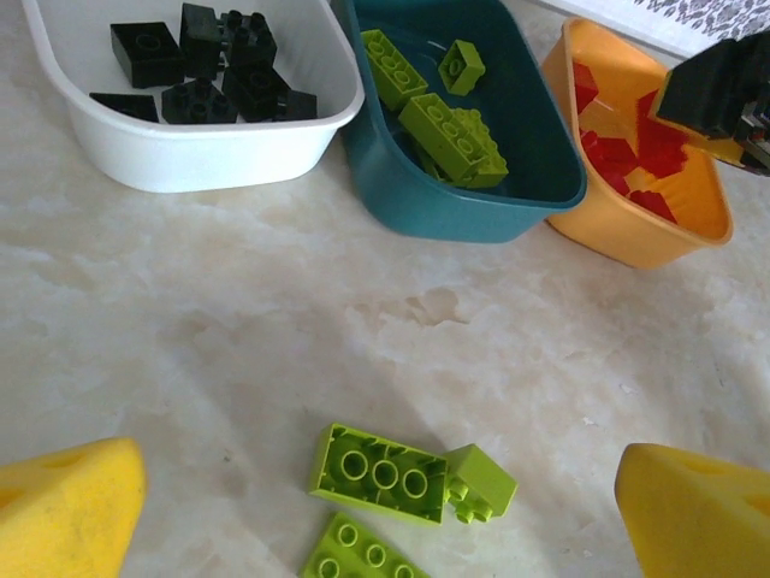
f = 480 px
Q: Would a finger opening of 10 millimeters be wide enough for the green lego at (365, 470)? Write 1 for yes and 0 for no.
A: 0
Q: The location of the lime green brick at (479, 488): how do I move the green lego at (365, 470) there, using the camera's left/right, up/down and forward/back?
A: right by 55 millimeters / down by 12 millimeters / forward by 8 millimeters
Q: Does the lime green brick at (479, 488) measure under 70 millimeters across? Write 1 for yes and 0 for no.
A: 1
